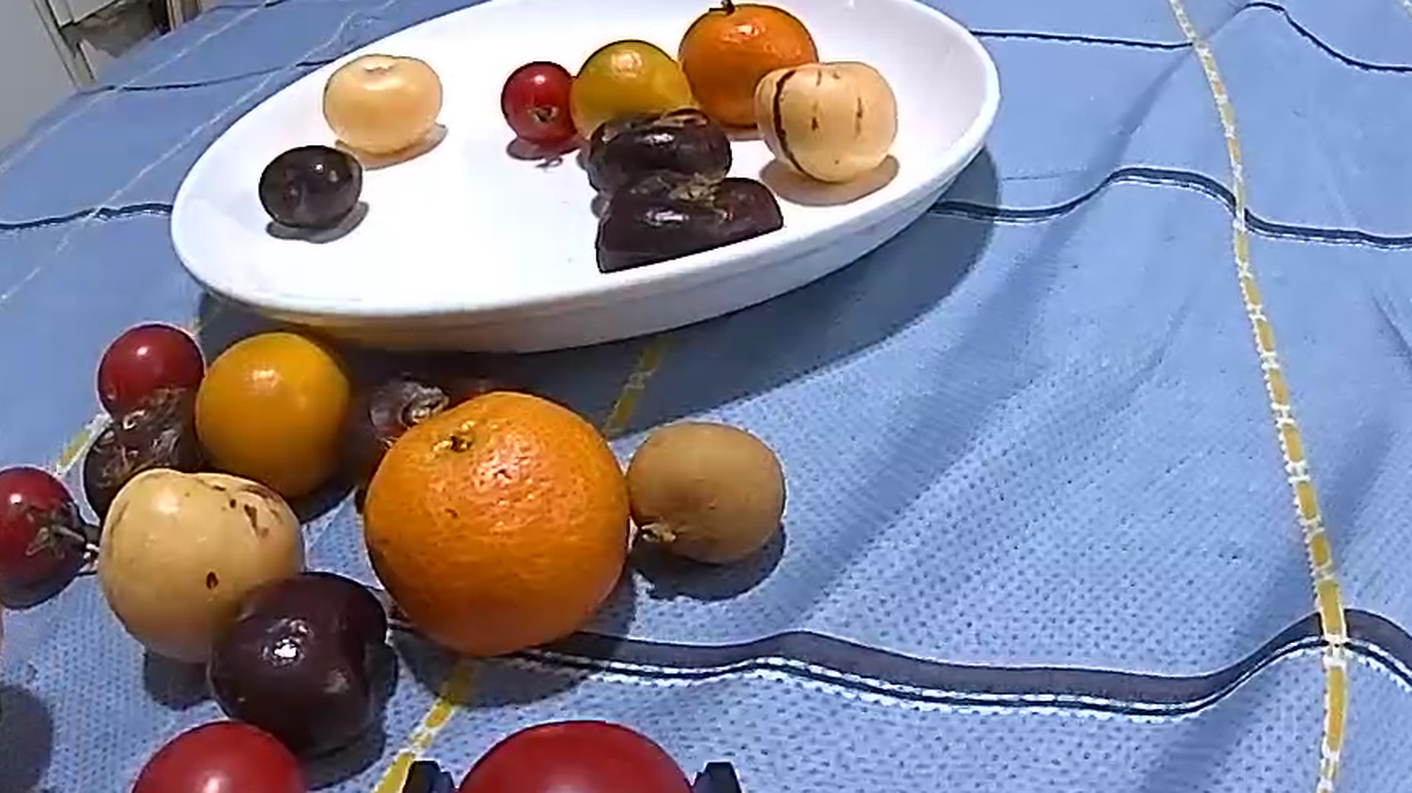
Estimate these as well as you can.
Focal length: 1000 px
Is the white plate at (472, 246) farther from the camera or closer to it than the round orange-yellow fruit at (500, 509)?
farther
Up or down in the image: which way must the white plate at (472, 246) move to reach the round orange-yellow fruit at (500, 509)?
down
is a 3 cm opening between the fingers wide enough for the round orange-yellow fruit at (500, 509)? Reply YES or NO.
NO
which way should the white plate at (472, 246) move sideways to be horizontally centered in the image? one word please.
right
